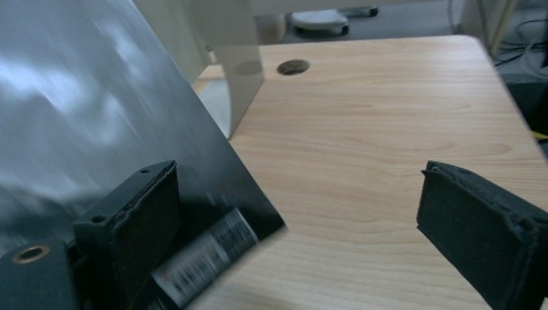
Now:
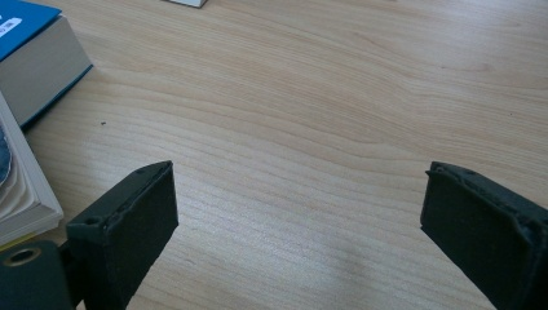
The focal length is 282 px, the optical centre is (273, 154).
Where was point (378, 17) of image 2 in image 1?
[359, 121]
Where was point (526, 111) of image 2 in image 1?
[490, 173]
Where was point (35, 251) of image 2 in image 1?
on the gripper
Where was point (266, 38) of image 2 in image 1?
[280, 153]
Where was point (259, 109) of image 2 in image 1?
[283, 209]
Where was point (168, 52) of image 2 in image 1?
hidden
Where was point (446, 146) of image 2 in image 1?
hidden
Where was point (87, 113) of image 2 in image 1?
hidden
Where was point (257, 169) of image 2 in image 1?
[289, 256]
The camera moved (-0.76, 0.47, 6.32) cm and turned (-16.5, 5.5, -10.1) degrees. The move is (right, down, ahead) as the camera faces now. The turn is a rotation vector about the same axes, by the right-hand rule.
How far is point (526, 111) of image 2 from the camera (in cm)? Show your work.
In image 1: (490, 173)
Lens distortion: small
Corrected for the turn = (490, 173) rotated by (16.5, -5.5, 10.1) degrees = (451, 126)
Parallax in x = 451 - 526 = -75 px
Pixels from centre = 451 - 273 = 178 px
Depth = (focal length * move right - pixels from centre * move ahead) / parallax = (282 * (-0.76) - 178 * 6.32) / (-75) = (-214.32 - 1124.96) / (-75) = -1339.28 / (-75) = 17.9 cm
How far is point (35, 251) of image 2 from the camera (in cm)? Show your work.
In image 1: it moves with the camera, so can't triangulate
Depth by eye ~ 5.7 cm
